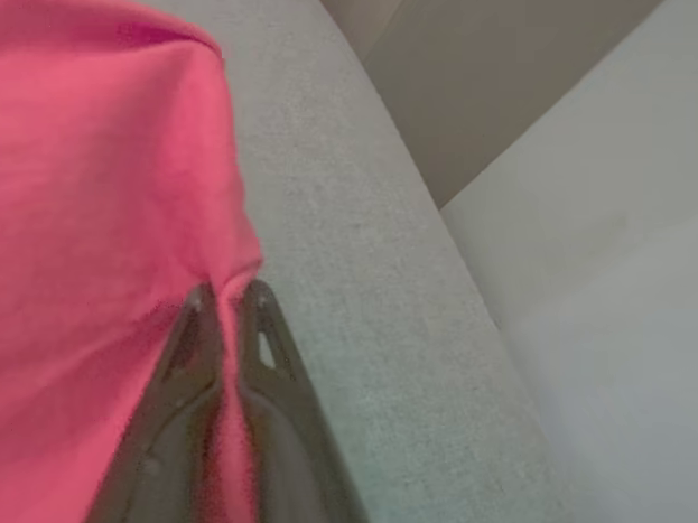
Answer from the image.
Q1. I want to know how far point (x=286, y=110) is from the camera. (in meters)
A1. 0.269 m

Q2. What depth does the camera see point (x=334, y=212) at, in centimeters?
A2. 24.7 cm

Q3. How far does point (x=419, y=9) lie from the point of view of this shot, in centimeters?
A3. 36.5 cm

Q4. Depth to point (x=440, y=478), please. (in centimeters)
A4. 19.6 cm

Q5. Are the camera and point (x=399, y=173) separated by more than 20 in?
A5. no

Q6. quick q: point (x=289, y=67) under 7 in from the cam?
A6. no

